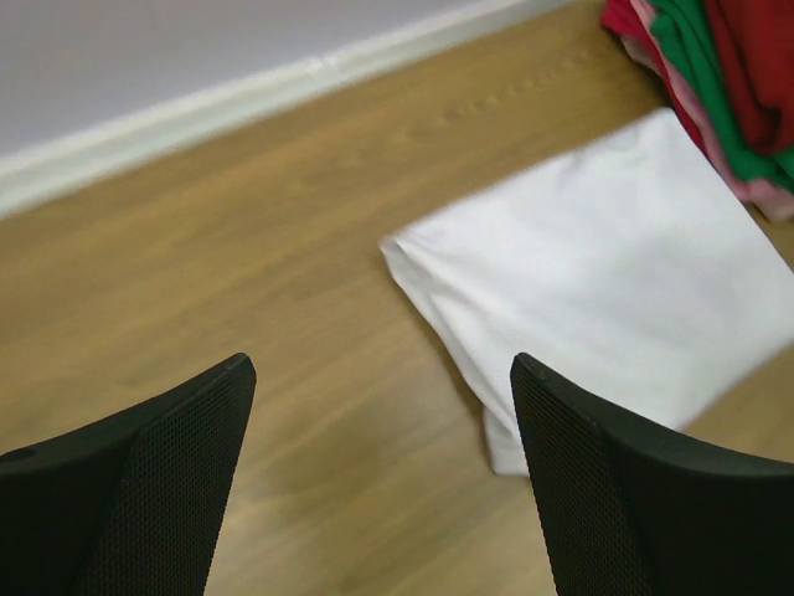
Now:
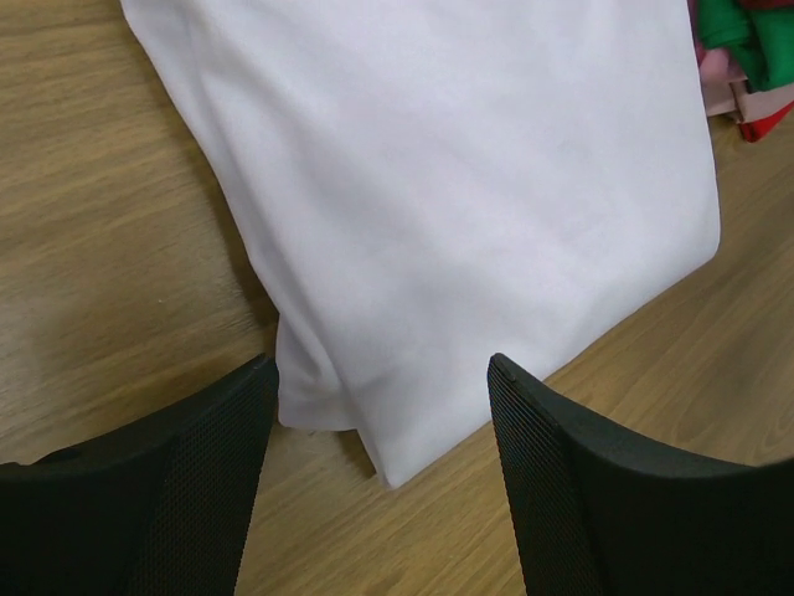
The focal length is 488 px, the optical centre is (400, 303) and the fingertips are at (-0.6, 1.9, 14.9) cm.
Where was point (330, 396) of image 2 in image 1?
[518, 446]
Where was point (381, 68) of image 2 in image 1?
[517, 269]
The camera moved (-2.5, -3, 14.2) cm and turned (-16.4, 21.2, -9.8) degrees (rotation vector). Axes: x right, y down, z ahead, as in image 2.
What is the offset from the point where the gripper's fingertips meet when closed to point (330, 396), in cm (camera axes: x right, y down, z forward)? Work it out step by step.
Same point in image 1: (518, 446)
Lens distortion: small
Without the rotation = (518, 446) rotated by (16.4, -21.2, 9.8) degrees = (320, 302)
Disparity in y = 302 - 396 = -94 px
Pixels from centre = 302 - 303 = -1 px
Depth = (focal length * move down - pixels from centre * move ahead) / disparity = (488 * (-3) - (-1) * 14.2) / (-94) = (-1464 - (-14.2)) / (-94) = -1449.8 / (-94) = 15.4 cm
Right of the camera = (x - centre x) * depth / focal length = (330 - 400) * 15.4 / 488 = -2.2 cm
Down from the camera = (y - centre y) * depth / focal length = (396 - 303) * 15.4 / 488 = 2.9 cm
Offset = (right, down, depth) - fingertips = (-2.2, 2.9, 15.4) - (-0.6, 1.9, 14.9) = (-1.6, 1.0, 0.5) cm
Between the fingers? maybe
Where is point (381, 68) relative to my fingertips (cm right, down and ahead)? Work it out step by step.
Same point in image 1: (517, 269)
Lens distortion: small
Without the rotation = (517, 269) rotated by (16.4, -21.2, 9.8) degrees = (352, 129)
Disparity in y = 129 - 68 = 61 px
Pixels from centre = 129 - 303 = -174 px
Depth = (focal length * move down - pixels from centre * move ahead) / disparity = (488 * (-3) - (-174) * 14.2) / 61 = (-1464 - (-2470.8)) / 61 = 1006.8 / 61 = 16.5 cm
Right of the camera = (x - centre x) * depth / focal length = (381 - 400) * 16.5 / 488 = -0.6 cm
Down from the camera = (y - centre y) * depth / focal length = (68 - 303) * 16.5 / 488 = -7.9 cm
Offset = (right, down, depth) - fingertips = (-0.6, -7.9, 16.5) - (-0.6, 1.9, 14.9) = (0.0, -9.8, 1.6) cm
Between the fingers? no
